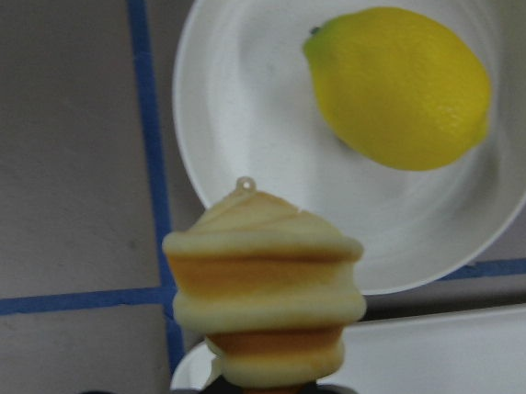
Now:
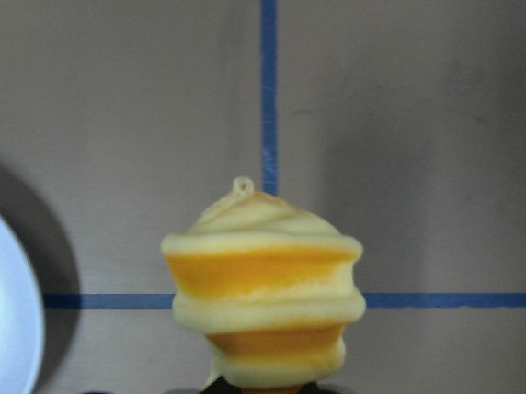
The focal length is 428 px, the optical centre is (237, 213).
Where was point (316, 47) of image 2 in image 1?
out of view
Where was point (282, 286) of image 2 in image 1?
moved
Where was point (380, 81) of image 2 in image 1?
out of view
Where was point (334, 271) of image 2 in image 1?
moved
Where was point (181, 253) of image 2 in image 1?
moved
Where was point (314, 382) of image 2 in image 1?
on the gripper
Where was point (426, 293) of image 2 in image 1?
out of view
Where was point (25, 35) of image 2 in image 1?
out of view
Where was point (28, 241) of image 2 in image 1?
out of view
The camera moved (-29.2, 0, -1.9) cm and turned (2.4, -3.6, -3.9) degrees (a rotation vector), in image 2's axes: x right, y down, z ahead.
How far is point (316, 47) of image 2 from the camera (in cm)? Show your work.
In image 1: out of view, so can't triangulate
Estimated depth ≈ 26.1 cm
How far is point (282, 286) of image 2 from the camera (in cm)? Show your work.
In image 1: it moved, so can't triangulate
Estimated depth ≈ 12.2 cm
